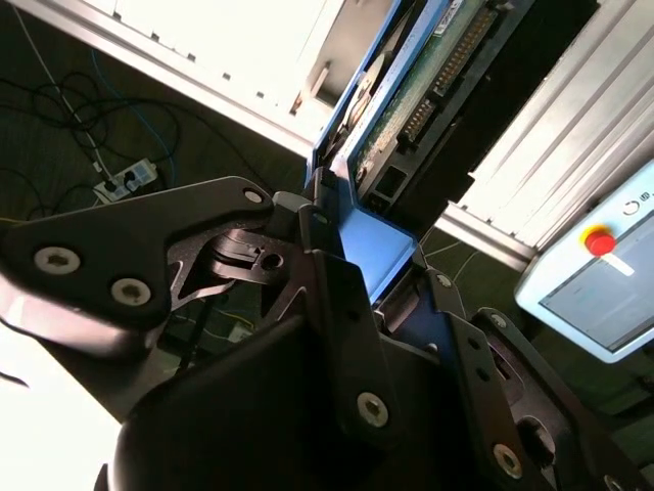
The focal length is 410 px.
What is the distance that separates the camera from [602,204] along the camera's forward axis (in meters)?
0.466

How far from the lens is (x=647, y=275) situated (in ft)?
1.665

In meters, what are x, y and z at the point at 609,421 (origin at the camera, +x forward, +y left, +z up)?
(1.957, -1.389, -0.874)

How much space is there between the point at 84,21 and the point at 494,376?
495mm

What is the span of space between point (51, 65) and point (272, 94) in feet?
3.767

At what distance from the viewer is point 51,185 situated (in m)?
1.394

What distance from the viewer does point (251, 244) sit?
108 mm

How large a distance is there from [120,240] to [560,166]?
518 mm

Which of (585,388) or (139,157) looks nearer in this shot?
(139,157)

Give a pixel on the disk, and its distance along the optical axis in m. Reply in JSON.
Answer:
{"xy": [424, 87], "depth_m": 0.123}

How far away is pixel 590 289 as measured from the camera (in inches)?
20.51

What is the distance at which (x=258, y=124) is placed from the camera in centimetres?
45.7

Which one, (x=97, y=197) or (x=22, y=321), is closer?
(x=22, y=321)

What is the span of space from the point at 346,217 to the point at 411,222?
0.021 meters

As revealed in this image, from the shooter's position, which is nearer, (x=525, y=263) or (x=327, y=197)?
(x=327, y=197)

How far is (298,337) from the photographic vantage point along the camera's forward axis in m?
0.081

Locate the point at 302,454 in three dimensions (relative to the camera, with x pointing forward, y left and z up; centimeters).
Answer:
(6.1, 0.3, -3.2)

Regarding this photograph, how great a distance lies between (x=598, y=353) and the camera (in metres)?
0.580
